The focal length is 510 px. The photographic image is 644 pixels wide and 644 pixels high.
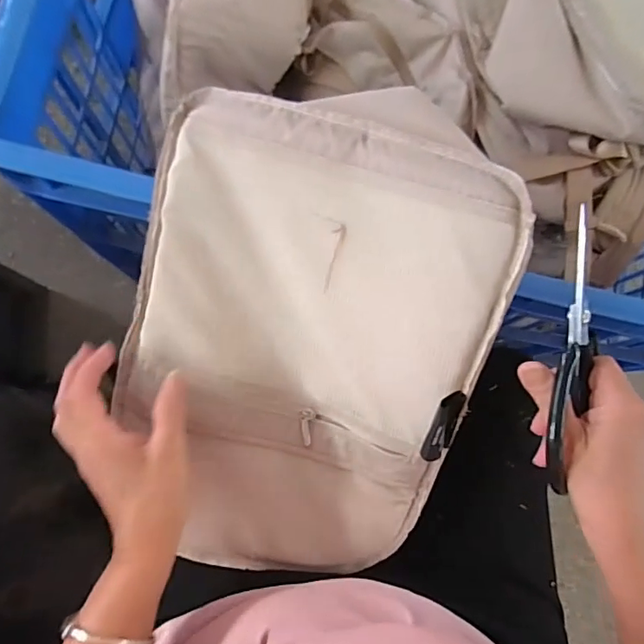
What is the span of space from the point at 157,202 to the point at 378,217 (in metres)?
0.180

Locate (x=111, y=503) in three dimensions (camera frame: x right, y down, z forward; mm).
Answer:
(-145, 126, 355)

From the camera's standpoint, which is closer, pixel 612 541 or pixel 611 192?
pixel 612 541

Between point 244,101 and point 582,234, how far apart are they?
0.858 feet

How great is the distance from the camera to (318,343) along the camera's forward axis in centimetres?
41.5

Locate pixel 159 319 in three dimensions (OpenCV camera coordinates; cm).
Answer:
(-13.1, -0.1, 42.7)

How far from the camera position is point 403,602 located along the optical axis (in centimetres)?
38.4

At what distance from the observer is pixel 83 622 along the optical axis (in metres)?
0.329

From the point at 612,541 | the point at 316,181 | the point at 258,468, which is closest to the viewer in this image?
the point at 612,541

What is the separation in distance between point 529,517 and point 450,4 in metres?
0.537

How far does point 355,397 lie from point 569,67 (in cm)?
41.7

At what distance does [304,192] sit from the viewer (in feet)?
1.293

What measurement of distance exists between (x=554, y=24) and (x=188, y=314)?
47.4 centimetres

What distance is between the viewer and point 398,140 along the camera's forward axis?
14.64 inches

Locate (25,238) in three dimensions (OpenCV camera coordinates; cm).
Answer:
(-58.0, -16.0, 105.9)

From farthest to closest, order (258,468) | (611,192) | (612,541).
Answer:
(611,192) → (258,468) → (612,541)

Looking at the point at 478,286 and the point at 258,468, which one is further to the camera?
the point at 258,468

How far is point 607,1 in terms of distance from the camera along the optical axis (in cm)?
56.5

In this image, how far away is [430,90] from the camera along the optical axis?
585 mm

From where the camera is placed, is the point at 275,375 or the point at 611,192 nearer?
the point at 275,375

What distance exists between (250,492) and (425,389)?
0.173m

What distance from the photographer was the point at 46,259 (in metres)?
1.062

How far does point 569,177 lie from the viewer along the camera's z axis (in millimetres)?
541
